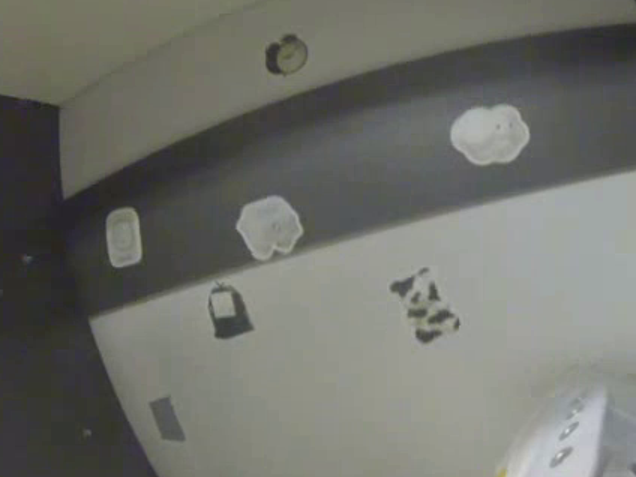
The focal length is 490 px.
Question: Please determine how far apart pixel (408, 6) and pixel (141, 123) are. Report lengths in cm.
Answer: About 24.8 centimetres.

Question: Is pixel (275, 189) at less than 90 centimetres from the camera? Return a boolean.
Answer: True

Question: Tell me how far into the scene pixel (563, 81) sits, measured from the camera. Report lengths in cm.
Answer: About 29.5 centimetres.

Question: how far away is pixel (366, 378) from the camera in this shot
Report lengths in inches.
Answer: About 13.7 inches.

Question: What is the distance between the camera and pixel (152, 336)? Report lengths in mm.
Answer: About 410 millimetres.

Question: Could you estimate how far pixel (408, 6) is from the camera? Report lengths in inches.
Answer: About 13.2 inches.

